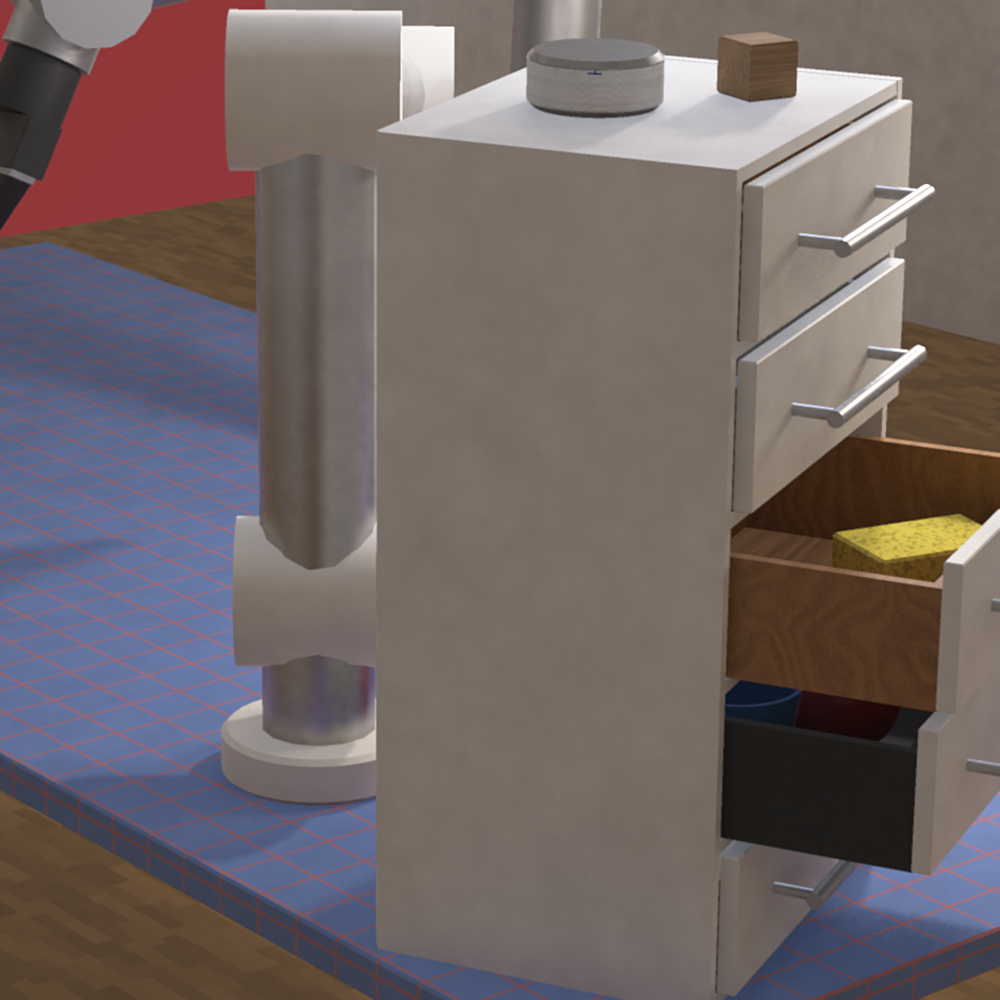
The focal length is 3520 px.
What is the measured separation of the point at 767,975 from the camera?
2.23m

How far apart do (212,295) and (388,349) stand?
5.05 meters

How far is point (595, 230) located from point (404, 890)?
0.46 metres

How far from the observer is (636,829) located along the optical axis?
7.073 ft

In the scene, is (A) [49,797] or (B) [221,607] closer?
(A) [49,797]

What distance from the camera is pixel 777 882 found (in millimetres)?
2217

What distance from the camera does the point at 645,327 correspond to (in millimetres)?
2059

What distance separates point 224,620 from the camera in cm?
284.3

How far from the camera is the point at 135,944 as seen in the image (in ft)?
13.86

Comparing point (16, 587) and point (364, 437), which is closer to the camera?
point (364, 437)

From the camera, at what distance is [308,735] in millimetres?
2494

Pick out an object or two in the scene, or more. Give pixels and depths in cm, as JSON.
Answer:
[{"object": "can", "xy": [595, 78], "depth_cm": 213.1}]

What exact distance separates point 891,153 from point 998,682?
13.49 inches

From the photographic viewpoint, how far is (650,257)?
204.5 centimetres

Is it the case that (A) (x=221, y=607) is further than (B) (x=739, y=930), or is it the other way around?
(A) (x=221, y=607)

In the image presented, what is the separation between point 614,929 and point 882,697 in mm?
239

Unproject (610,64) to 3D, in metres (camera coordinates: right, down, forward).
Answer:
(0.067, -0.264, 2.131)

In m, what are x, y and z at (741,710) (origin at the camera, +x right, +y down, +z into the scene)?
(0.147, 0.128, 2.143)
